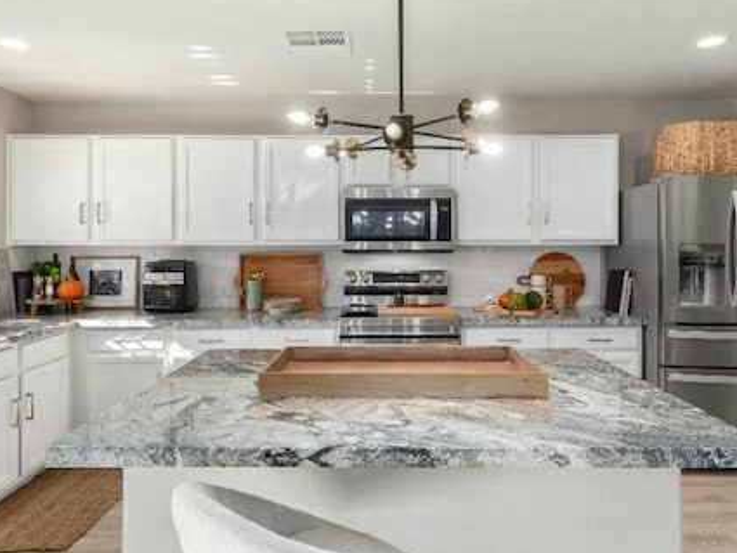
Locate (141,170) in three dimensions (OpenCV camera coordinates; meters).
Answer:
(-1.55, -0.72, 4.38)

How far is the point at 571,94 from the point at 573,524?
137 inches

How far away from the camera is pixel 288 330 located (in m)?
4.12

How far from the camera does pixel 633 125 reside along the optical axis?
184 inches

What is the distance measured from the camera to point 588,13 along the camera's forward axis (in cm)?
289

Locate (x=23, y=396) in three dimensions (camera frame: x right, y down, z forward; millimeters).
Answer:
(-1845, 635, 3510)

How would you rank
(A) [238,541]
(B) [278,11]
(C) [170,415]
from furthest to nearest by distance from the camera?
(B) [278,11], (C) [170,415], (A) [238,541]

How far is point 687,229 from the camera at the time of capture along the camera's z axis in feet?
12.5

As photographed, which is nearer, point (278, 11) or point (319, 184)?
point (278, 11)

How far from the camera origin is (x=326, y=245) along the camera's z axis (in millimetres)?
4433

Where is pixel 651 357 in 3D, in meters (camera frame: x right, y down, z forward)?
(1.75, 0.50, 3.99)

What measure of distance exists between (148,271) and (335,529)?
336cm

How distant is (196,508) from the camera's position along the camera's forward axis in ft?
3.57

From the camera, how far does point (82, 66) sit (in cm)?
375

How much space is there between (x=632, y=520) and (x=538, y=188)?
2.95 metres

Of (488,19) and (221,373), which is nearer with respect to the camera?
(221,373)

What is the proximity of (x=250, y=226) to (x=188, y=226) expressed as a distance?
43cm

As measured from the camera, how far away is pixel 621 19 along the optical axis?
2.97 metres

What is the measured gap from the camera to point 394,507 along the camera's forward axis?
173cm

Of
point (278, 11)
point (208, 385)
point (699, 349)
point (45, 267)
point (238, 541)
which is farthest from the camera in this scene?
point (45, 267)

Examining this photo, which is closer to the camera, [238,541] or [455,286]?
[238,541]

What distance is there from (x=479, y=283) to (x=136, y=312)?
8.06 feet

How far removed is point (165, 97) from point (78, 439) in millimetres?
3582
